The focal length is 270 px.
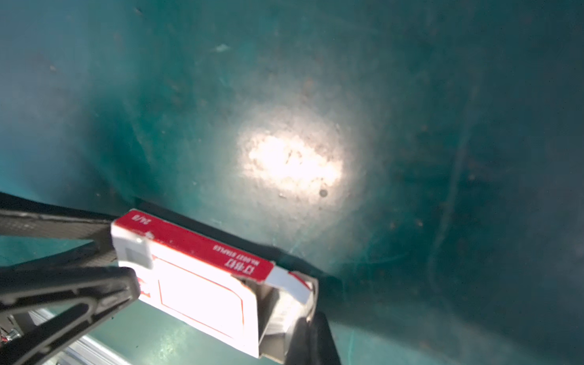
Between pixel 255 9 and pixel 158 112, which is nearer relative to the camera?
pixel 255 9

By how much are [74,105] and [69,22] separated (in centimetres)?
2.9

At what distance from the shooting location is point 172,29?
76 millimetres

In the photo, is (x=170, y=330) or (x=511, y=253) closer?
(x=511, y=253)

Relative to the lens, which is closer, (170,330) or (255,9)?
(255,9)

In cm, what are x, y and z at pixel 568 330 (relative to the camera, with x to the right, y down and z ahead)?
(7.0, 3.5, 6.4)

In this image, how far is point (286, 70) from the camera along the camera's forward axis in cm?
6.7

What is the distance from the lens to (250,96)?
0.07m

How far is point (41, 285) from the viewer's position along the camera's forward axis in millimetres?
86

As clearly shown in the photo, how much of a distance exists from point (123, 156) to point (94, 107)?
0.062 ft

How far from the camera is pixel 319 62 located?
0.06 metres

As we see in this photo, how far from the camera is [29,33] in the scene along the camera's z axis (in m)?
0.10

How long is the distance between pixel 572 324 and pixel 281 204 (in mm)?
81

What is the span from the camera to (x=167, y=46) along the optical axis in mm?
79

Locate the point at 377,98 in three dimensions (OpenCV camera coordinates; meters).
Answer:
(0.020, -0.018, 0.060)

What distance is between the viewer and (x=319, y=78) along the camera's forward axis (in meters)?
0.06

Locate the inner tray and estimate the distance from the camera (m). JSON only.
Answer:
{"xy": [284, 308], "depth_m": 0.095}

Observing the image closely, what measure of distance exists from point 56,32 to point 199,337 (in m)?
0.14
